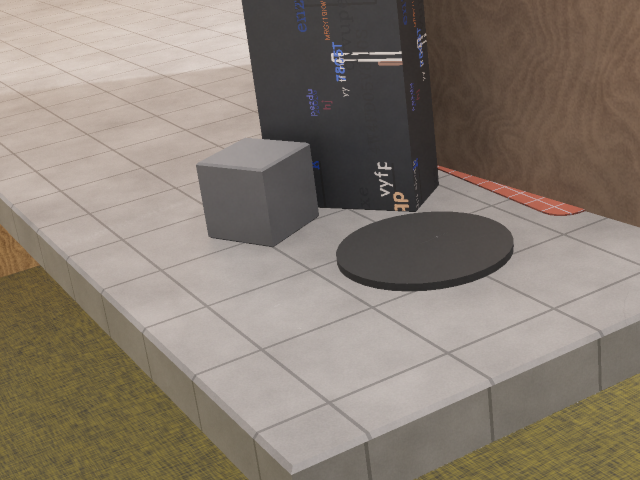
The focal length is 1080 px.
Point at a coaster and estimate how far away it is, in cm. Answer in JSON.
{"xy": [425, 251], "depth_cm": 52.8}
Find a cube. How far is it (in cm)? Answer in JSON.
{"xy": [258, 191], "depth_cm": 55.6}
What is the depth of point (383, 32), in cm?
55.3
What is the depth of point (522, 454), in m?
1.458
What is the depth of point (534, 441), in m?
1.482
